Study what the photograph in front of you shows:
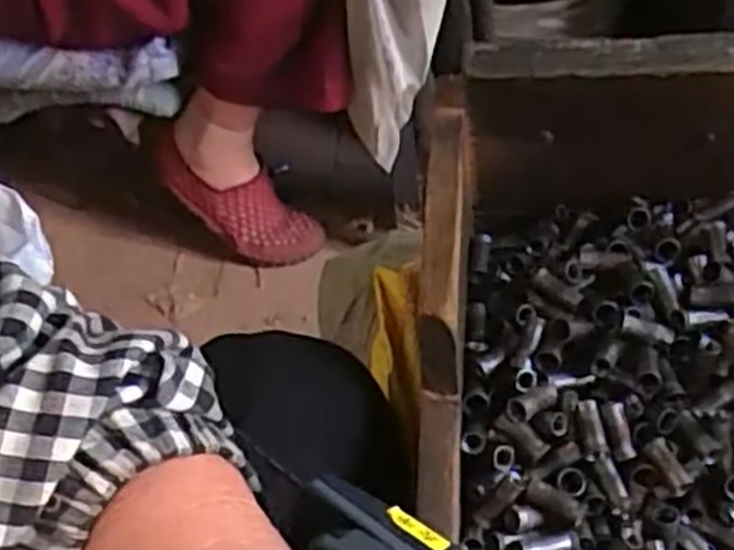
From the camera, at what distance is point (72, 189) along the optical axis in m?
1.136

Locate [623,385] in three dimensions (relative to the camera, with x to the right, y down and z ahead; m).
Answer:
(0.112, 0.048, 0.372)

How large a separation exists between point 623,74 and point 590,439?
168 millimetres

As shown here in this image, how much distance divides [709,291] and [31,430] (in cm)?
27.8

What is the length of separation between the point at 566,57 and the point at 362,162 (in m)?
0.919

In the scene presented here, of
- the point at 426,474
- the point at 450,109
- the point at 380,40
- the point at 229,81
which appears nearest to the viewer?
the point at 426,474

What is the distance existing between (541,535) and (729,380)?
0.370 feet

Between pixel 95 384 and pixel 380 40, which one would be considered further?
pixel 380 40

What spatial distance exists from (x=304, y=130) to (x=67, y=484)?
1088 mm

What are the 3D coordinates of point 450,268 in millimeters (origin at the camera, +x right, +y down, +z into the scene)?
(35, -2, 362)

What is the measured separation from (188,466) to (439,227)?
149 mm

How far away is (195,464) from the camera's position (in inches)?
11.91

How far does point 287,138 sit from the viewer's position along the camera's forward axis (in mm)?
1363

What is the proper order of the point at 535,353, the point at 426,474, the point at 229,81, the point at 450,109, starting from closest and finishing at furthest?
the point at 426,474, the point at 535,353, the point at 450,109, the point at 229,81

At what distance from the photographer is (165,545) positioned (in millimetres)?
280

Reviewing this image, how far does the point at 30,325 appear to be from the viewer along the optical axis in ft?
1.044

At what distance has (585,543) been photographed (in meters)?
0.343

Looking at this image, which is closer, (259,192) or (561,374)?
(561,374)

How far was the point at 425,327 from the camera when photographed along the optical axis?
1.172 feet

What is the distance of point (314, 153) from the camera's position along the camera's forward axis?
53.27 inches

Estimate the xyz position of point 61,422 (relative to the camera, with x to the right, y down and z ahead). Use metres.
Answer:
(-0.097, 0.048, 0.292)

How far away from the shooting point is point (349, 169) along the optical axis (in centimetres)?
133.3

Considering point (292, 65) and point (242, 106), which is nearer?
point (292, 65)
